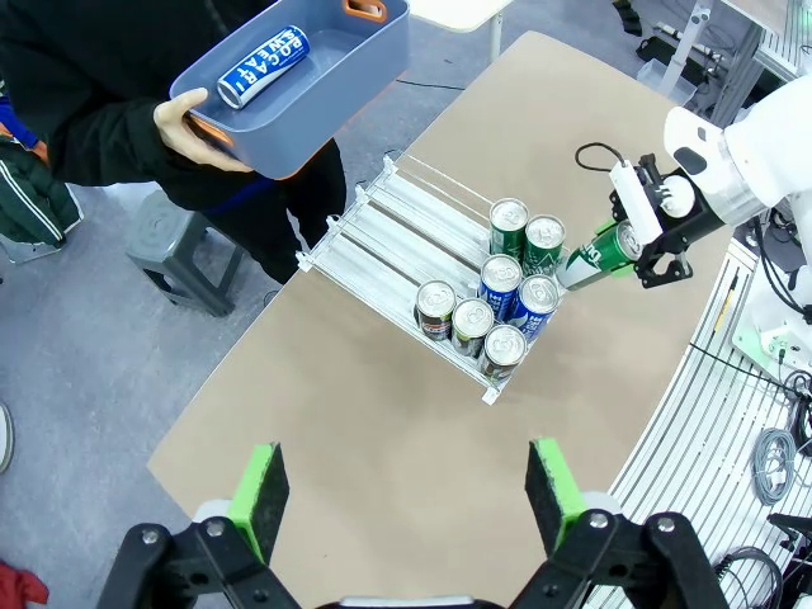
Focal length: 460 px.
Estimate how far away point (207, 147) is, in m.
0.488
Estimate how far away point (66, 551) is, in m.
1.360
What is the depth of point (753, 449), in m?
0.689
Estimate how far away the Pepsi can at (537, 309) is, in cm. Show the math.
Real size ≈ 4.9 cm
Endpoints: (515, 298), (551, 316)
Size in pixels = √((551 − 515)² + (316 − 298)²) = 40 px
Distance = focal length × real size / size in pixels = 460 × 4.9 / 40 = 56.4 cm
